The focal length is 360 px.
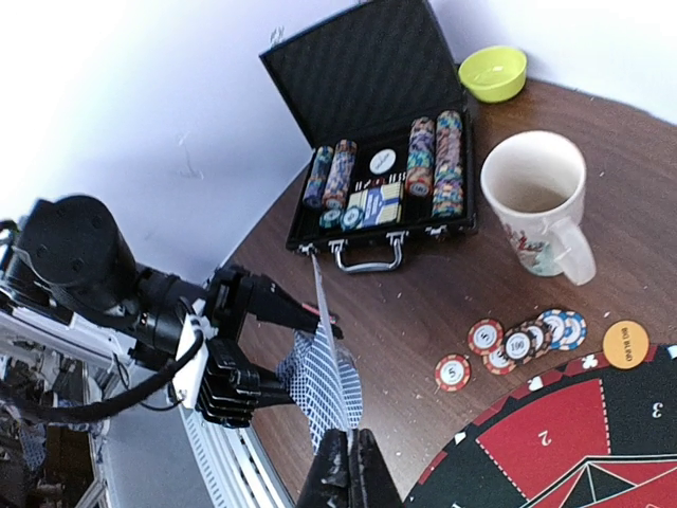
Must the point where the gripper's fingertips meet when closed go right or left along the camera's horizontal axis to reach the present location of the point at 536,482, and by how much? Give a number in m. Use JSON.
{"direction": "right", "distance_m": 0.181}

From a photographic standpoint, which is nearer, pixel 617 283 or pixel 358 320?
pixel 617 283

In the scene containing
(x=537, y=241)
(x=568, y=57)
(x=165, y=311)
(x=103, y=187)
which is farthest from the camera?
(x=103, y=187)

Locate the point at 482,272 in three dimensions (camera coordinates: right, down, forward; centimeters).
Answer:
(16.3, 2.6, 40.0)

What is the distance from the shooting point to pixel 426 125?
0.507 metres

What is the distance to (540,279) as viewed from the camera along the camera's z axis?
35.5 cm

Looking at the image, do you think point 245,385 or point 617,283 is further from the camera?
point 617,283

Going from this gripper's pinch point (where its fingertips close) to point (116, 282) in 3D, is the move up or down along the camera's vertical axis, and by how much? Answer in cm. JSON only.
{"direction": "up", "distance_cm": 3.6}

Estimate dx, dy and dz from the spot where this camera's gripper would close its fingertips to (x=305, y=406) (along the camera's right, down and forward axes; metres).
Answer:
(-0.028, 0.053, 0.139)

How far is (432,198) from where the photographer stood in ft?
1.564

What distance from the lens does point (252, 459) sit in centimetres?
44.9

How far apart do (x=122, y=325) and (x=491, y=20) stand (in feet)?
2.063

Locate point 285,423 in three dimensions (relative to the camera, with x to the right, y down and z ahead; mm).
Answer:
(-80, 236, 447)

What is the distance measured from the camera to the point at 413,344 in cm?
40.8

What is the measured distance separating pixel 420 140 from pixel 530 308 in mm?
281

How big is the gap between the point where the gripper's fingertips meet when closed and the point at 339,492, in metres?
0.028

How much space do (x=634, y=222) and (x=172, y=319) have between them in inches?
18.05

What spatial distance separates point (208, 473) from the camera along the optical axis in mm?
470

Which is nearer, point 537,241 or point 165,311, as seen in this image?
point 165,311

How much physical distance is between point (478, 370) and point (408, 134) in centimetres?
37.3

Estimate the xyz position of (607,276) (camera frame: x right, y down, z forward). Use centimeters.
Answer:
(28.0, 2.8, 30.9)

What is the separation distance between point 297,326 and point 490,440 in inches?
9.09

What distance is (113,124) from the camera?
0.527 m

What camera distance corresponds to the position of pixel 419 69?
1.604ft

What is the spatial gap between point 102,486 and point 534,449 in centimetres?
90.9

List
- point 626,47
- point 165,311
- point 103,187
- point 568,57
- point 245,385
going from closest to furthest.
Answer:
1. point 245,385
2. point 165,311
3. point 626,47
4. point 568,57
5. point 103,187

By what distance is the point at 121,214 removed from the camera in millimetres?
615
